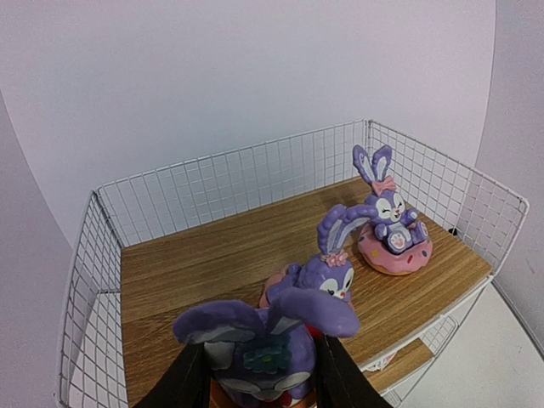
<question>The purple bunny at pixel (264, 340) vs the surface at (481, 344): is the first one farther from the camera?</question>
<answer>no</answer>
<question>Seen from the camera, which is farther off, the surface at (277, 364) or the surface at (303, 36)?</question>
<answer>the surface at (303, 36)</answer>
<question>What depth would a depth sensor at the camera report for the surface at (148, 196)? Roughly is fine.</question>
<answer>63 centimetres</answer>
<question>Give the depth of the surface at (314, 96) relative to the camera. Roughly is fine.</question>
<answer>55 centimetres</answer>
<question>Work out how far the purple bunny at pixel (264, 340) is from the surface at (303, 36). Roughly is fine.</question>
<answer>53 centimetres</answer>
